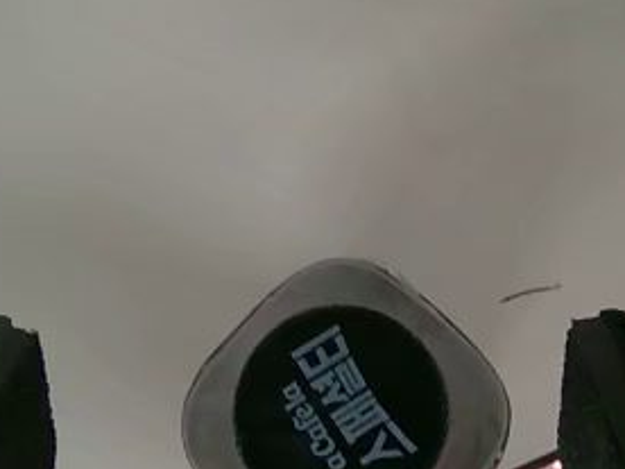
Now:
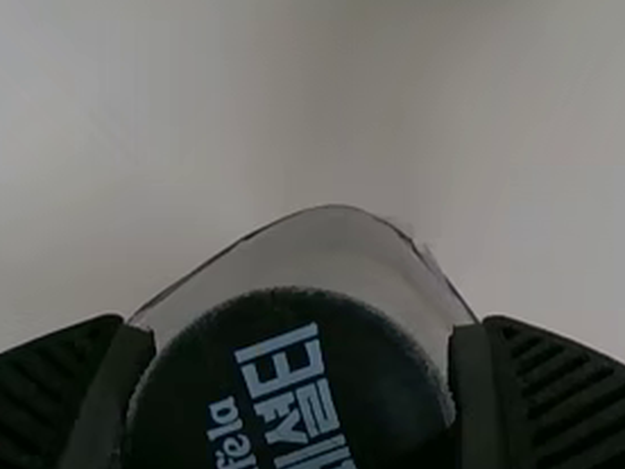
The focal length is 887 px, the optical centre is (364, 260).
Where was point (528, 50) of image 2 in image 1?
out of view
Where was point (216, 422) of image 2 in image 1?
moved
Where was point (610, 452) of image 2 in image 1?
on the gripper
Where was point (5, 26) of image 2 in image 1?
out of view
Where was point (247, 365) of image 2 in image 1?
moved
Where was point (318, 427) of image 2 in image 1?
moved
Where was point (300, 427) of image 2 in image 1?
moved
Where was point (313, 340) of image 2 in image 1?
moved
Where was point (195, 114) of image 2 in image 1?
out of view
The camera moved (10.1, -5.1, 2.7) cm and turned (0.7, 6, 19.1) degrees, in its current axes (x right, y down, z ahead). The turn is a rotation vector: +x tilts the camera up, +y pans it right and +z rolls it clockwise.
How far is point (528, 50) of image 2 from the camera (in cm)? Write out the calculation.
Same point in image 1: out of view, so can't triangulate
Depth ≈ 33.6 cm
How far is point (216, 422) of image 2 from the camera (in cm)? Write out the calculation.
Same point in image 1: it moved, so can't triangulate
Depth ≈ 10.3 cm
